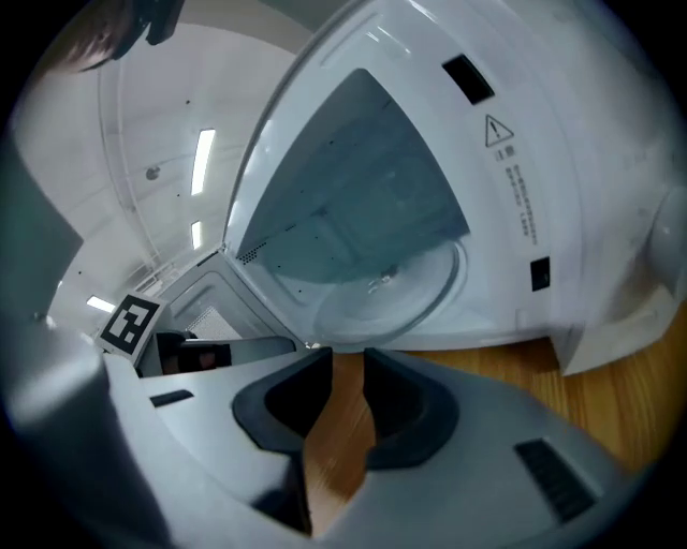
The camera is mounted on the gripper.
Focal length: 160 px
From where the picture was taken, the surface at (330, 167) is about 0.225 m away.
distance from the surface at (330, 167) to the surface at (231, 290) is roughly 0.244 m
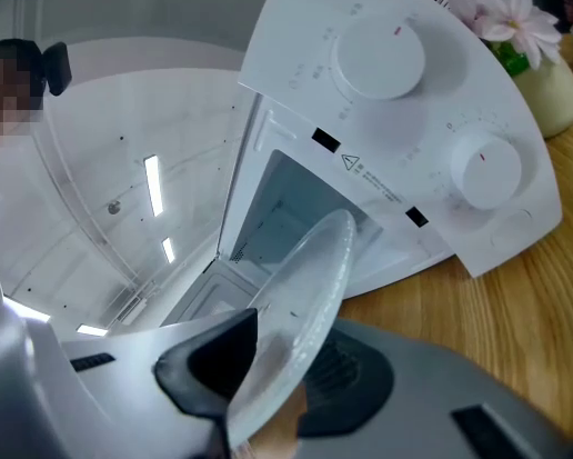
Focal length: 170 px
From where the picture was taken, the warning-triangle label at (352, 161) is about 0.124 m away.
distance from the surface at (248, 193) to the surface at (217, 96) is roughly 3.466 m
